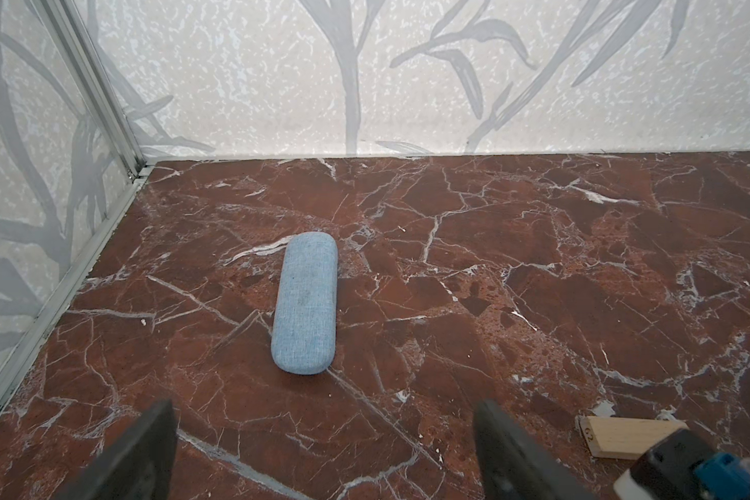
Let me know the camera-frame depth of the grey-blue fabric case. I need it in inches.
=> about 12.8 inches
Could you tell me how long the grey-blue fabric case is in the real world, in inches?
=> about 6.0 inches
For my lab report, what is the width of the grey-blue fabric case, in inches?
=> about 2.3 inches
